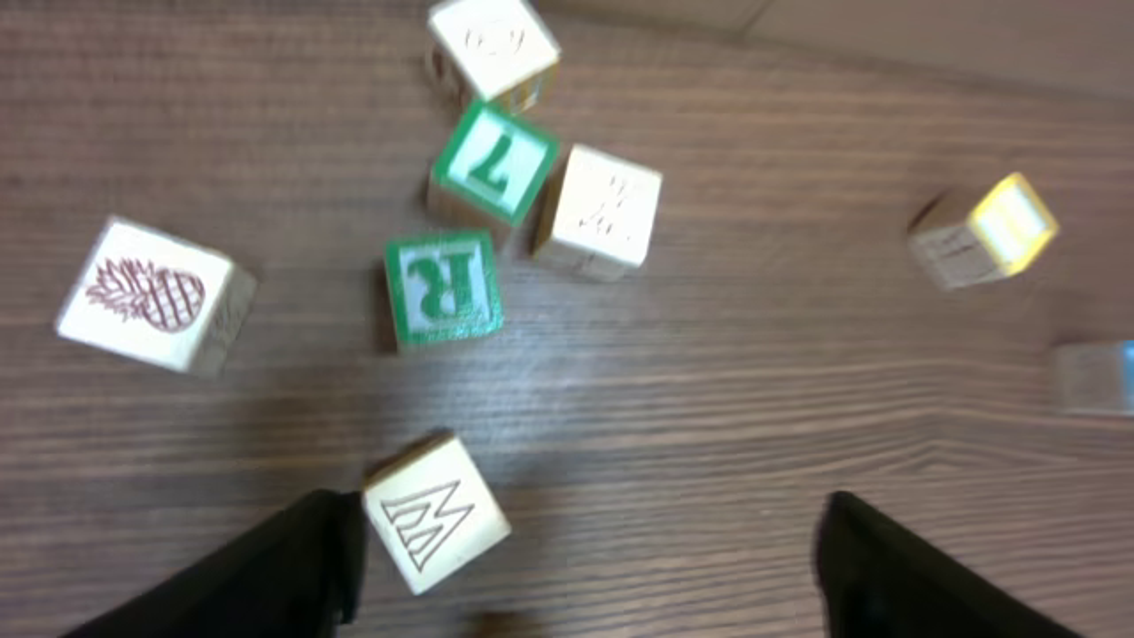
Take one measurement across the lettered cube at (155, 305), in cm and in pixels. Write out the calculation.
Real size ~ 3.1 cm
Opposite edges: (137, 358), (180, 239)
Apparent size = sqrt((180 - 137)**2 + (358 - 239)**2) = 127 px
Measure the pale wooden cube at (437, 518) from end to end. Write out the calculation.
Real size ~ 3.3 cm
Opposite edges: (402, 459), (465, 564)
Apparent size = sqrt((465 - 402)**2 + (564 - 459)**2) = 122 px
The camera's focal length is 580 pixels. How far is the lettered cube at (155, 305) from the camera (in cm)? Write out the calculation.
Depth = focal length * real size / apparent size = 580 * 3.1 / 127 = 14.2 cm
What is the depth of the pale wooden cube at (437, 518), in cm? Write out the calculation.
Depth = focal length * real size / apparent size = 580 * 3.3 / 122 = 15.7 cm
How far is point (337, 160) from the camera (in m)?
0.19
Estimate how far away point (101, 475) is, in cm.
16.0
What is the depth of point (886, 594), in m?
0.07
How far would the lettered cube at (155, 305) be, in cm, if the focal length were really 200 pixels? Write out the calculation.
Depth = focal length * real size / apparent size = 200 * 3.1 / 127 = 4.9 cm
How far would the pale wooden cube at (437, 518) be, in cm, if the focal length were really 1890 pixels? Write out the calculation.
Depth = focal length * real size / apparent size = 1890 * 3.3 / 122 = 51.1 cm
